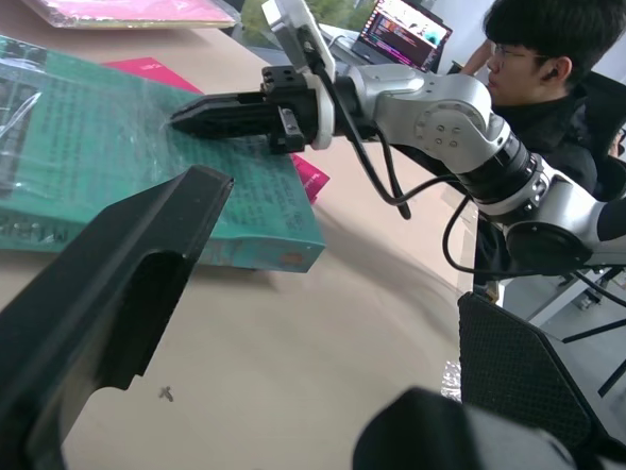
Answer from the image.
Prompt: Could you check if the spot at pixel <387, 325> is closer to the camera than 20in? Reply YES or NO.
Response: YES

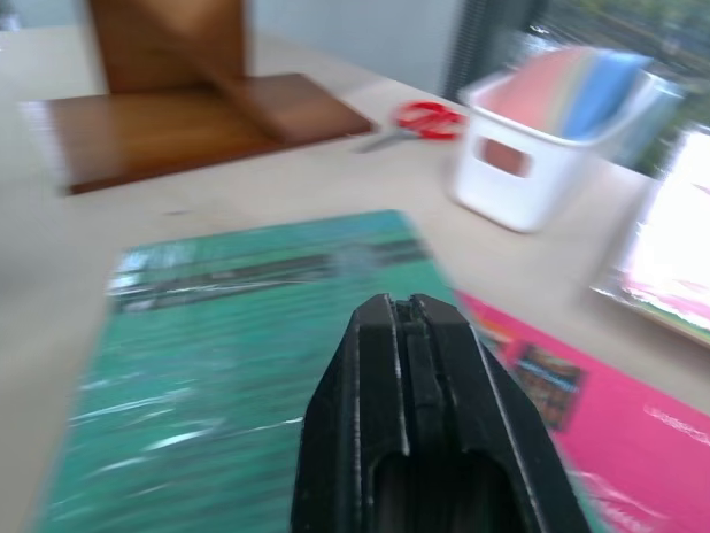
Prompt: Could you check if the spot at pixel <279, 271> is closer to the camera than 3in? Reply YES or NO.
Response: NO

